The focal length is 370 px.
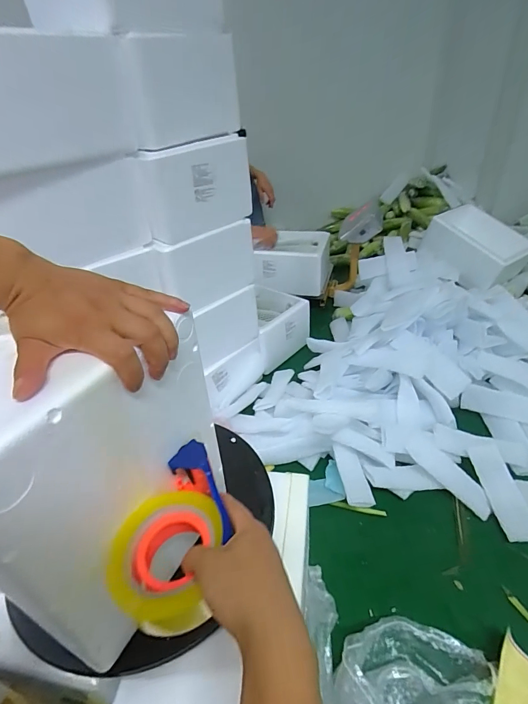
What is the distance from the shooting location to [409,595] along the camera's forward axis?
2.335 feet

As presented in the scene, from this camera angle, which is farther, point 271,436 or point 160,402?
point 271,436

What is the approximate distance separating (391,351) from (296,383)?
0.312 metres

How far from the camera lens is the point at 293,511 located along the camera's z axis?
592mm

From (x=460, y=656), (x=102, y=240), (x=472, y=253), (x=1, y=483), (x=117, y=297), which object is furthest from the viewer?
(x=472, y=253)

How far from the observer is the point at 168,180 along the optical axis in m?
0.806

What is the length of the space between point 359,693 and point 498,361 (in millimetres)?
892

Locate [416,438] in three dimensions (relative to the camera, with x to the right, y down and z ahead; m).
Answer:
(0.377, 0.215, 0.914)

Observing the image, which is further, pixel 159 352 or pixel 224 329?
pixel 224 329

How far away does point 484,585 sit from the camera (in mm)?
713

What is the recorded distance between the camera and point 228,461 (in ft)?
2.140

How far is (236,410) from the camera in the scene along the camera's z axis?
108.7 cm

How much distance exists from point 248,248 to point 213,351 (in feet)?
0.959

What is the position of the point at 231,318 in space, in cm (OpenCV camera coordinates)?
(-9.1, -9.5, 103.5)

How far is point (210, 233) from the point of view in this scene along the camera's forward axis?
0.895 meters

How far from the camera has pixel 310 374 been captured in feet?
3.959

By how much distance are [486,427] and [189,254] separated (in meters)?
0.911

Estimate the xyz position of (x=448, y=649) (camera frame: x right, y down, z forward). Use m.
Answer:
(0.318, 0.512, 0.637)

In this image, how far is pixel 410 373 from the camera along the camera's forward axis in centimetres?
97.3

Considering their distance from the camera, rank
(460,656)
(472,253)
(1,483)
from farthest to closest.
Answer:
1. (472,253)
2. (460,656)
3. (1,483)

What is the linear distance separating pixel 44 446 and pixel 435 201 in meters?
2.100

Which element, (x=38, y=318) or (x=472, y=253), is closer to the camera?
(x=38, y=318)

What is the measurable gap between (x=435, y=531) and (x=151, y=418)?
2.344 ft
